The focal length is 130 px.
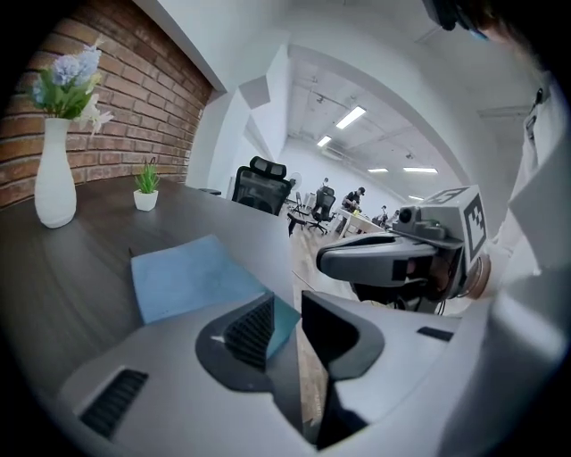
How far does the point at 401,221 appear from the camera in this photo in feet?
0.437

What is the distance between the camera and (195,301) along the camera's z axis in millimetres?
139

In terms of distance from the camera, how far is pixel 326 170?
4.504 m

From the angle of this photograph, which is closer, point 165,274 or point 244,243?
point 165,274

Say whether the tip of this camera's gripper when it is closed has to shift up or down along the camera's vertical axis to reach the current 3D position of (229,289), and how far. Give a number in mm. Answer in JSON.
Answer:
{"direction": "down", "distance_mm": 40}

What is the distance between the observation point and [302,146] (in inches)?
170.28

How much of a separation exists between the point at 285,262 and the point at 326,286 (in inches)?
56.83

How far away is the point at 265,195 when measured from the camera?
1.216 metres

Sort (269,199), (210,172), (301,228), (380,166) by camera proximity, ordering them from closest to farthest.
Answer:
(210,172) → (269,199) → (301,228) → (380,166)

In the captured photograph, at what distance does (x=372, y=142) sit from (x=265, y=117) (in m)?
3.613

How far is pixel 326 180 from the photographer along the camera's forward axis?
4.470 m

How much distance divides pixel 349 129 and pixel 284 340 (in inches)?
190.70

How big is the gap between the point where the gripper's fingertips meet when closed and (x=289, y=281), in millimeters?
160

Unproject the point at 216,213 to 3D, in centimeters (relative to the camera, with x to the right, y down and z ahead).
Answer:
(-23.3, -4.6, 41.6)

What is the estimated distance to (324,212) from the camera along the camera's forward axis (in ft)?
10.477

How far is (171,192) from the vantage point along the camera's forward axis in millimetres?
430

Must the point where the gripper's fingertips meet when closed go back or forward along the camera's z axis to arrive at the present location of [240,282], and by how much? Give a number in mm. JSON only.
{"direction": "forward", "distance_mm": 98}

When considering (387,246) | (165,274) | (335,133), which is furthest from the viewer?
(335,133)

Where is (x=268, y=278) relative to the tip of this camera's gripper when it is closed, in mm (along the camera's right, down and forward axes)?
(-42, 44, 138)

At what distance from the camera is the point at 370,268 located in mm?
96

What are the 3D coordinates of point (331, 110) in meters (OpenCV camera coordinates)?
(1.141, -3.000, 2.695)

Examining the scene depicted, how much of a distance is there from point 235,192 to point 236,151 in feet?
1.413

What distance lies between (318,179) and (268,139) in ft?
8.756

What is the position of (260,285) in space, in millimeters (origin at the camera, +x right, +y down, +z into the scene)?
(-46, 100, 221)

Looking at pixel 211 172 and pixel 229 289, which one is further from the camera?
pixel 211 172

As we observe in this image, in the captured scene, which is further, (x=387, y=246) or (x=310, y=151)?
(x=310, y=151)

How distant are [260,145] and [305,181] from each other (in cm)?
239.2
